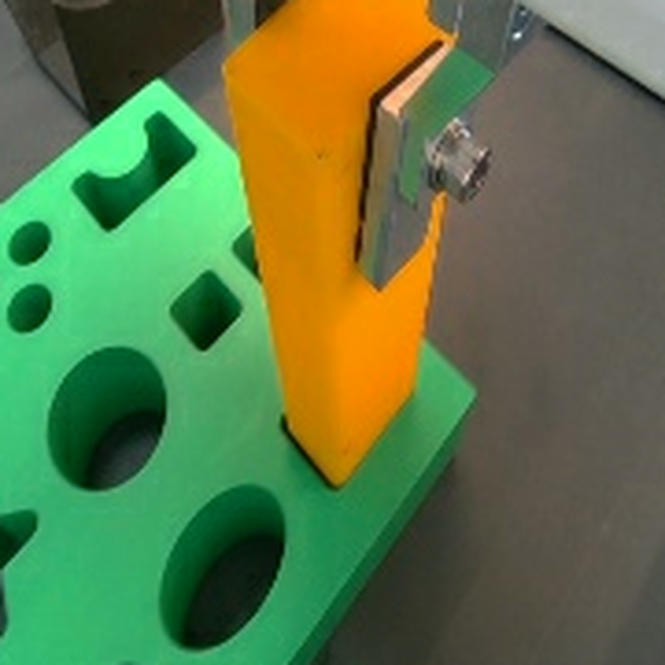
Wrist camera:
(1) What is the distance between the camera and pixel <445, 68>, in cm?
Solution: It's 11.1 centimetres away.
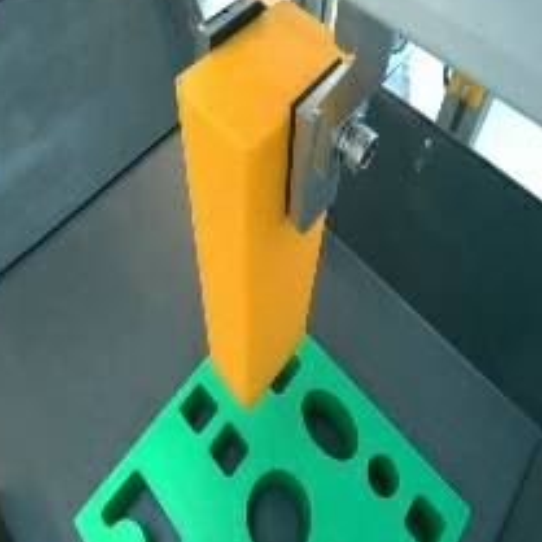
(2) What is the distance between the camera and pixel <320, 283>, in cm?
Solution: It's 47.9 centimetres away.
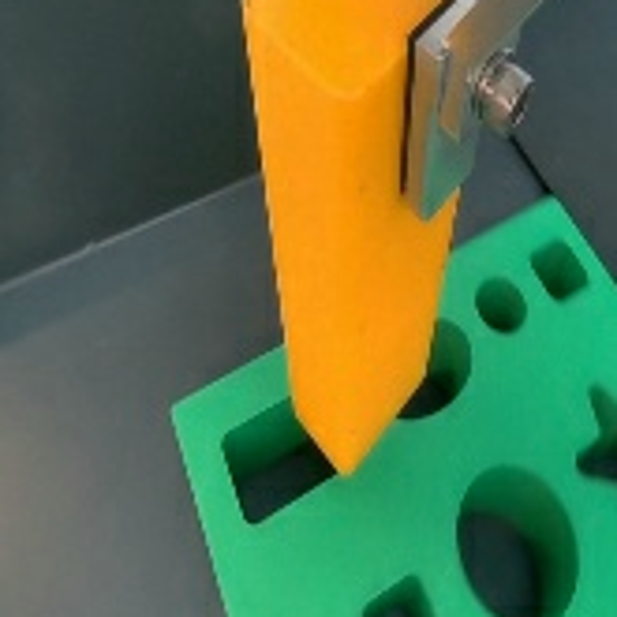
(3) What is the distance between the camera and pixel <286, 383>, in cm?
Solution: It's 28.1 centimetres away.
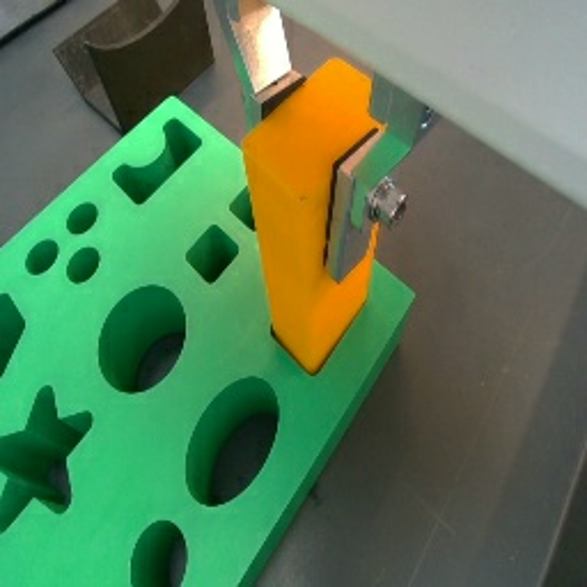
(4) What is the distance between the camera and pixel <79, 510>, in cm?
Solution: It's 17.4 centimetres away.
